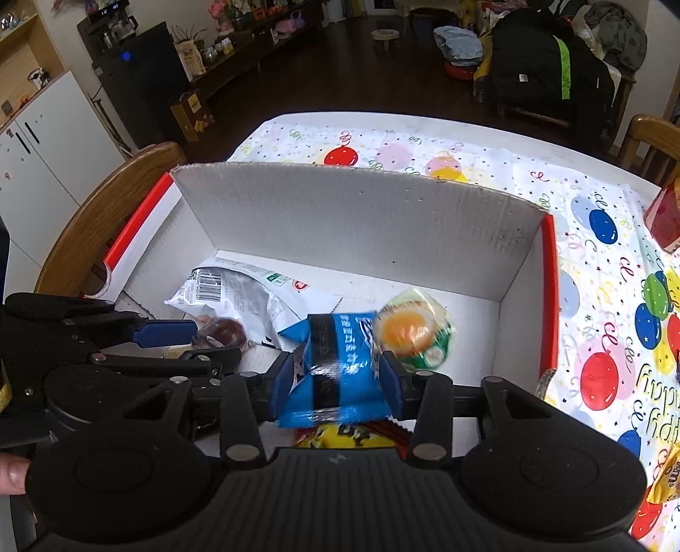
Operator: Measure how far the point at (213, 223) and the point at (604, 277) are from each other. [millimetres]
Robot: They're about 379 mm apart.
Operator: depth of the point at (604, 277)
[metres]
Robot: Somewhere near 0.228 m.
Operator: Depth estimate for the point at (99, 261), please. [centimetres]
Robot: Its depth is about 42.6 cm.
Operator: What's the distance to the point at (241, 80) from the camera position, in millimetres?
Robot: 2367 mm, roughly.
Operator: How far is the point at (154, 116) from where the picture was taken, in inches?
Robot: 62.4 in, roughly.
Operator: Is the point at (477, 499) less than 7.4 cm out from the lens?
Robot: Yep.
